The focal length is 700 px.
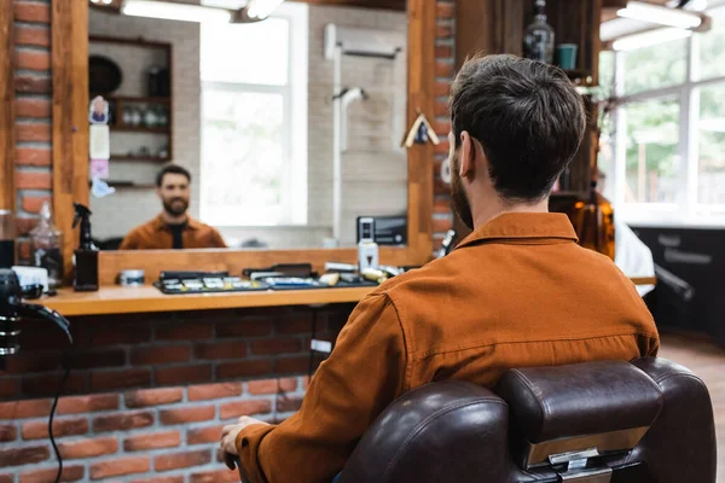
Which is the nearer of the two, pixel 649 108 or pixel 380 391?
pixel 380 391

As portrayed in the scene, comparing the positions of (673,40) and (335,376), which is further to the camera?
(673,40)

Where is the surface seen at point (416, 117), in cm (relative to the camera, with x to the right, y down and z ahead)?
(23, -53, 297)

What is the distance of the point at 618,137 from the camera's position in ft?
25.4

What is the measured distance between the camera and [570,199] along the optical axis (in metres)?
3.27

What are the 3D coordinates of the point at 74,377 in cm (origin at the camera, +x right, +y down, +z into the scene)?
(-101, 47, 243)

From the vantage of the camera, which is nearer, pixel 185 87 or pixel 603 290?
pixel 603 290

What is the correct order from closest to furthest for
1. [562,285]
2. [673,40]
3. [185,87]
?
[562,285] < [185,87] < [673,40]

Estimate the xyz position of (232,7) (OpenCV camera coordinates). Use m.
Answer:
(-0.56, -1.00, 2.98)

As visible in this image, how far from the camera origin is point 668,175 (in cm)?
717

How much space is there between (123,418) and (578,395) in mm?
2004

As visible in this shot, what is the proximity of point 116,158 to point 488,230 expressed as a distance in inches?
74.8

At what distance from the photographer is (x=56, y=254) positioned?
2.33 meters

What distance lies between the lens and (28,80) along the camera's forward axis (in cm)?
238

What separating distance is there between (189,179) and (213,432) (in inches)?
42.6

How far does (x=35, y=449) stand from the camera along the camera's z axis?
7.90 feet

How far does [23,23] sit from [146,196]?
0.75m

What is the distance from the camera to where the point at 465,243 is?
116 centimetres

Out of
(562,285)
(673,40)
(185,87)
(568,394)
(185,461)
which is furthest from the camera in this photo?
(673,40)

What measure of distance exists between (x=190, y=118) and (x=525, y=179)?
2307mm

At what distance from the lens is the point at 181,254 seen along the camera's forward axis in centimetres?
264

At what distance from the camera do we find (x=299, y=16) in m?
3.12

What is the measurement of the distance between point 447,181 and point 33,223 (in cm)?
164
